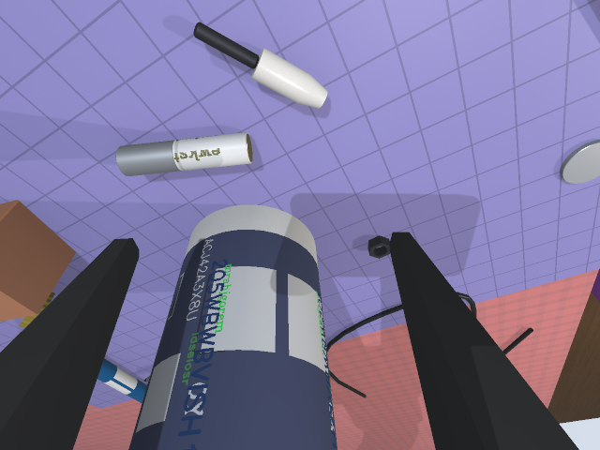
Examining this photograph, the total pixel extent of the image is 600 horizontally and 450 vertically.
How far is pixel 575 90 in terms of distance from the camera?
0.105 meters

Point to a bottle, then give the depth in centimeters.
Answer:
(242, 342), 8.9 centimeters

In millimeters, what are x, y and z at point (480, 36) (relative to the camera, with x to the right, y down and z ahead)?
(53, -55, 93)

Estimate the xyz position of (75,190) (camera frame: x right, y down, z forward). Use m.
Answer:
(-0.088, -0.013, 0.124)

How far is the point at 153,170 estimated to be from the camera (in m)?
0.107

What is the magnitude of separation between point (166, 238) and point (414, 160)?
11.1cm

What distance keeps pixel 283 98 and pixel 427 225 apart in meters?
0.087

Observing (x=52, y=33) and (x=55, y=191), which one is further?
(x=55, y=191)

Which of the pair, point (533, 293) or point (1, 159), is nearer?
point (1, 159)

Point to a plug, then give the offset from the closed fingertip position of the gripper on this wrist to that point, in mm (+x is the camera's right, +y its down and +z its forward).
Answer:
(268, 68), offset (1, -48, 1)

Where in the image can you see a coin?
[582, 164]

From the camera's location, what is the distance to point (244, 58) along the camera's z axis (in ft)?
0.290

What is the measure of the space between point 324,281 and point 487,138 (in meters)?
0.100

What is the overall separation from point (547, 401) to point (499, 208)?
12.79 inches

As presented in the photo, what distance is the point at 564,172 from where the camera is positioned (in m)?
0.126

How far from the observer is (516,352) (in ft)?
0.812

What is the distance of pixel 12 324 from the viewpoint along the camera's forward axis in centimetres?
18.8

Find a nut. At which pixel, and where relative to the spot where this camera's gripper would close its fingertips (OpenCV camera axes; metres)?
(379, 250), offset (0.048, 0.008, 0.066)

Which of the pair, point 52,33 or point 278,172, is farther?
point 278,172

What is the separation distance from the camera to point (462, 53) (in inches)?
3.78

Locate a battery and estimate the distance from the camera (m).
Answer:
[185, 155], 0.104 m

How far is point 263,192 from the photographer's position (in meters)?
0.129
